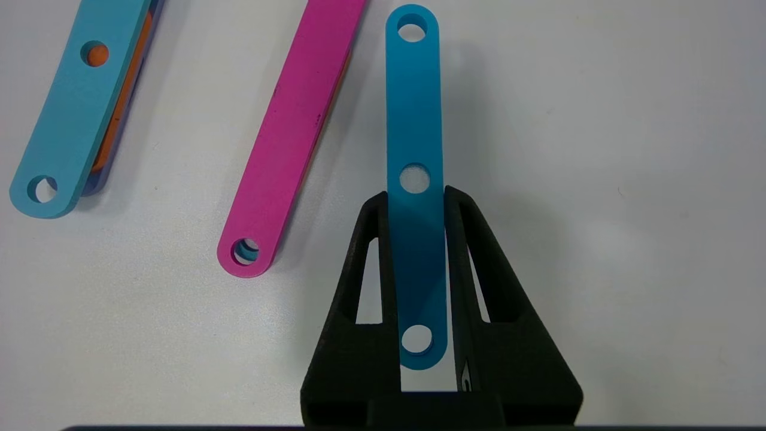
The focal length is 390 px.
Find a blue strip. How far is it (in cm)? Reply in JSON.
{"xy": [413, 79], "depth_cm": 12.9}
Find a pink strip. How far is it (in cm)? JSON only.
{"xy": [320, 48], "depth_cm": 14.0}
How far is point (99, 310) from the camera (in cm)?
14.0
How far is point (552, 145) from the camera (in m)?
0.16
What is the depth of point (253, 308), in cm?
14.4
